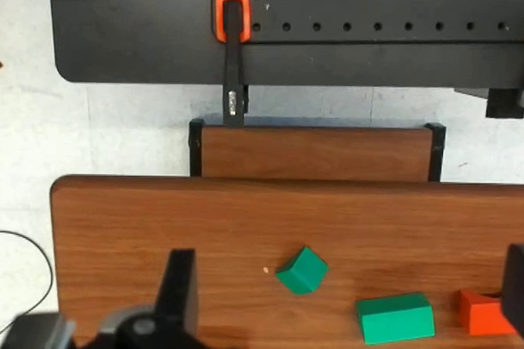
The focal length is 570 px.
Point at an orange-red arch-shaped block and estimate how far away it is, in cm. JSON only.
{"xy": [484, 316], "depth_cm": 48.8}
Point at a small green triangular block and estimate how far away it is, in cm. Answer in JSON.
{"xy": [303, 270], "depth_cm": 48.6}
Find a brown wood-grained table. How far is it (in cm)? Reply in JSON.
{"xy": [226, 213], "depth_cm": 49.2}
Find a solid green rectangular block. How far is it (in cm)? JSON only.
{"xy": [396, 320], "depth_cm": 49.6}
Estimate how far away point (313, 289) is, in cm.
48.6
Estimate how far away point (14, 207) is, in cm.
137.5
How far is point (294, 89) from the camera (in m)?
1.224
